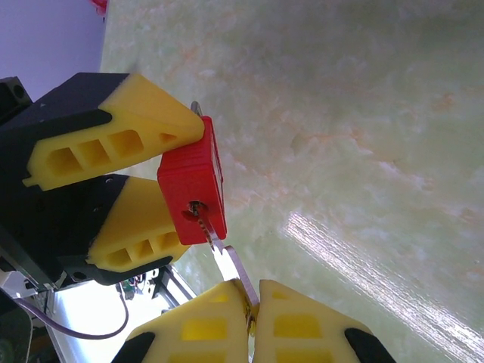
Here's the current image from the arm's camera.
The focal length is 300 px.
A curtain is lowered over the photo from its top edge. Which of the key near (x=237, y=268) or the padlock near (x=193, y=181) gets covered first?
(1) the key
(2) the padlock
2
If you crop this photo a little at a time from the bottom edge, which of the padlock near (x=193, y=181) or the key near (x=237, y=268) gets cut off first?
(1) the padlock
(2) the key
2
